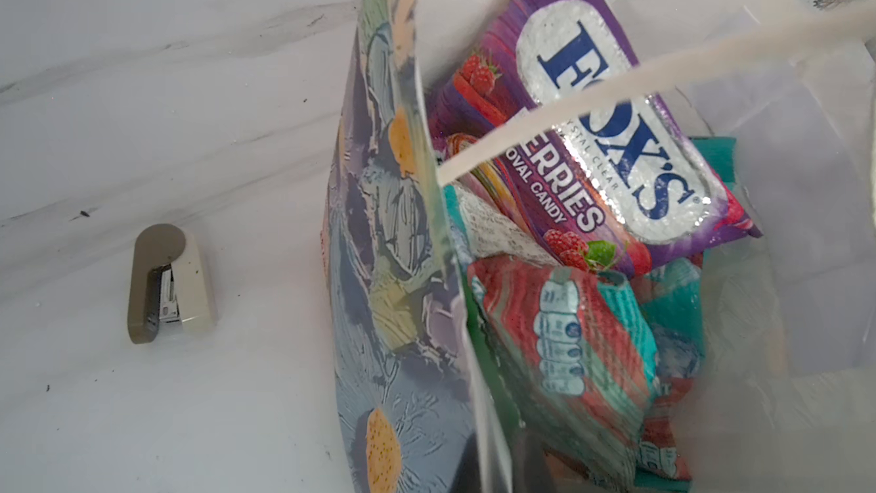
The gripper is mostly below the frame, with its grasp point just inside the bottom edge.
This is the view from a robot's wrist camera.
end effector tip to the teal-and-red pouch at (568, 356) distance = 3 cm
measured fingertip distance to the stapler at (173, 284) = 27 cm
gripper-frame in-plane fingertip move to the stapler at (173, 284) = left by 20 cm; down by 7 cm
